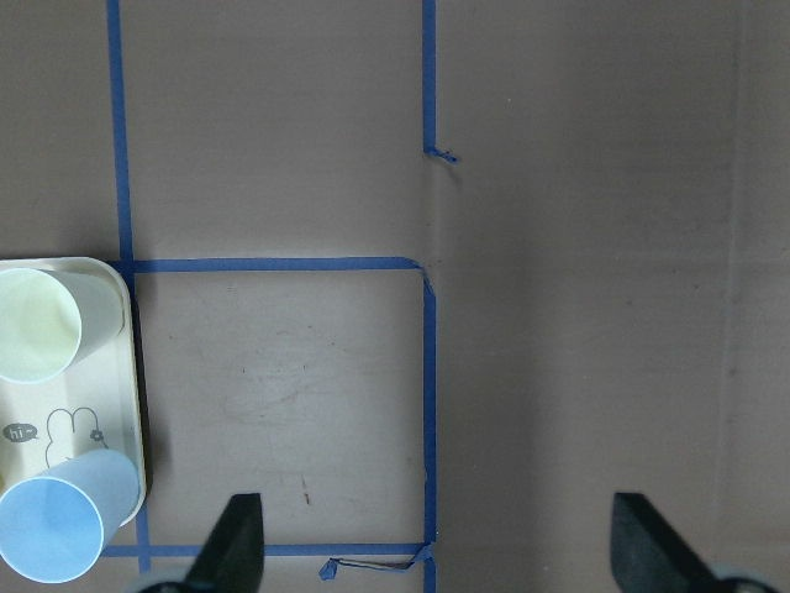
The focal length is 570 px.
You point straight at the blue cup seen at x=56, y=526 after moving 0.28 m left and 0.15 m down.
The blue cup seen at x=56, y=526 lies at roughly 0.44 m from the camera.
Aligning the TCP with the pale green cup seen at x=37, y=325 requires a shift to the left.
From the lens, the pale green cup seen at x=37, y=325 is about 0.46 m away.
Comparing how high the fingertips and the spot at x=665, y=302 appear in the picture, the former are lower.
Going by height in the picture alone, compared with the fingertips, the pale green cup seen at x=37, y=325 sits higher.
